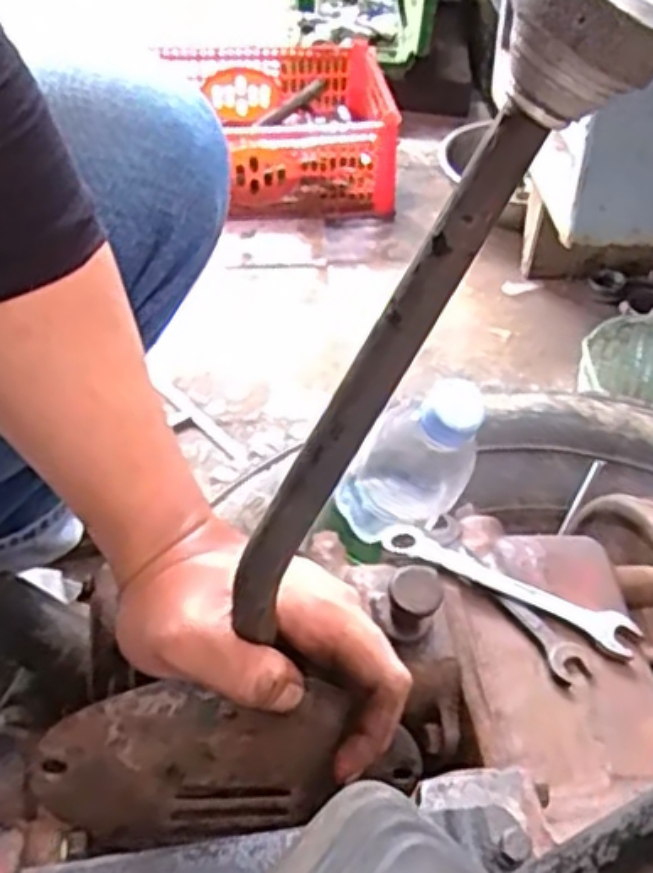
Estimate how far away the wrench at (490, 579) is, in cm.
56.0
